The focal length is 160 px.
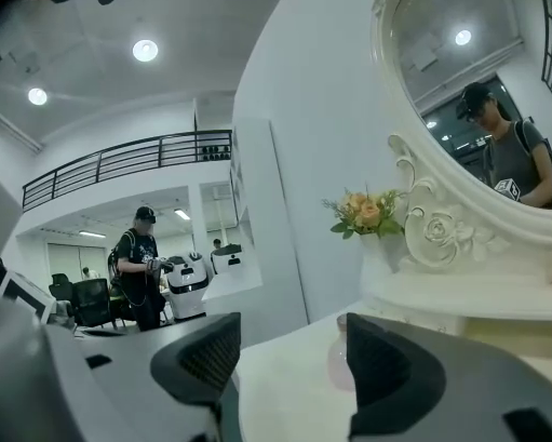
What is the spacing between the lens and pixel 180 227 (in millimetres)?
4322

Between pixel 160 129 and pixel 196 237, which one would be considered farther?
pixel 160 129

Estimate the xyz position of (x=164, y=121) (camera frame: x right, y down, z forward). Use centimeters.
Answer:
(-274.5, -246.9, 338.3)

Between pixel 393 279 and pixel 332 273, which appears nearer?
pixel 393 279

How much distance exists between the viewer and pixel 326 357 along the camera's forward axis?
22.2cm

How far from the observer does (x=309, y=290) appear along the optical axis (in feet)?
2.851

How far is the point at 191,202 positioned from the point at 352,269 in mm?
3141

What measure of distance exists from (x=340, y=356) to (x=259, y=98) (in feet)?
5.541

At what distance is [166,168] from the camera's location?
9.791ft

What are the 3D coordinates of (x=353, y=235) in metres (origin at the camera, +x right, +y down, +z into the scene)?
(0.265, 0.045, 0.517)

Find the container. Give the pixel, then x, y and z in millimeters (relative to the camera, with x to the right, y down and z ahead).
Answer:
(337, 361), at (82, 194, 168)

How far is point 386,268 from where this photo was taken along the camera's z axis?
0.331 metres

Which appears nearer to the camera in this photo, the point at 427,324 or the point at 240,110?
the point at 427,324

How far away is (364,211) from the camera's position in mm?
322

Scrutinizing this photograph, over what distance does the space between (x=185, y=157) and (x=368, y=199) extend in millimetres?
3966

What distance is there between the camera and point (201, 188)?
3.164m

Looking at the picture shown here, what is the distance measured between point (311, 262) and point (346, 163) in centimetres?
51.6

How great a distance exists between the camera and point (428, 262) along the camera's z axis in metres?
0.243
